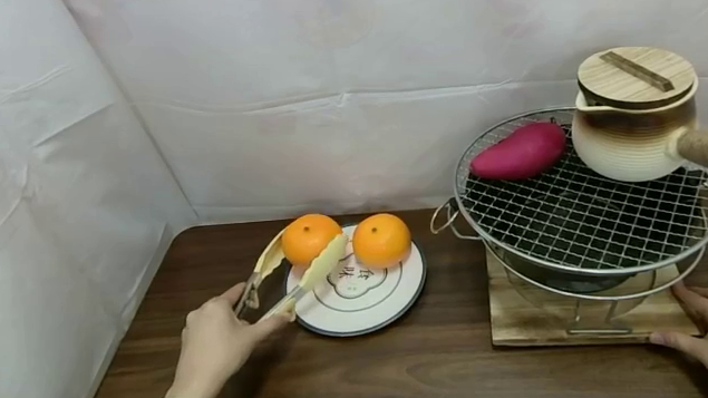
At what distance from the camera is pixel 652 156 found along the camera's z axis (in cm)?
44.0

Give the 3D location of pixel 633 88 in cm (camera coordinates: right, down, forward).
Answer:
(23.8, -10.3, 40.8)

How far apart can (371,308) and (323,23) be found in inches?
14.19

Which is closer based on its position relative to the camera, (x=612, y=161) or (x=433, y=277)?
(x=612, y=161)

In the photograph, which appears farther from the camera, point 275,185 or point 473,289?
point 275,185

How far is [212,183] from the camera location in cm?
74.6

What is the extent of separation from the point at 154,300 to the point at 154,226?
0.356ft

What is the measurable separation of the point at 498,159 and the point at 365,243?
9.31 inches

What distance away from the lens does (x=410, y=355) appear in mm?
597

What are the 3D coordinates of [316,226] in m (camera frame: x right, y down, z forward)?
(-0.044, 0.035, 0.655)

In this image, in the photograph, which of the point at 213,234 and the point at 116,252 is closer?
the point at 116,252

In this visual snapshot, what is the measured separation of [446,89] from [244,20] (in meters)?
0.231

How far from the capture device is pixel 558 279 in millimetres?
541

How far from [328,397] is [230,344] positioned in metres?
0.127

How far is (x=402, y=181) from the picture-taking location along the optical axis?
70.3cm

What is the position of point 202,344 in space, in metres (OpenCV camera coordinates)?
(-0.139, 0.149, 0.535)

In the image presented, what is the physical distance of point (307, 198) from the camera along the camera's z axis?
0.750m

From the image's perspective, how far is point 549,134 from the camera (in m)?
0.496

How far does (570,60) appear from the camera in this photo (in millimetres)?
521

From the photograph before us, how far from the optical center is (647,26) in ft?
1.551

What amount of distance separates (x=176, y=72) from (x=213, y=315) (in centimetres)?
28.5

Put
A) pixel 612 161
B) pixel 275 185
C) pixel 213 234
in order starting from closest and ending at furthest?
pixel 612 161 < pixel 275 185 < pixel 213 234

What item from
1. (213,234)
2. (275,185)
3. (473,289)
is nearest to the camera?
(473,289)
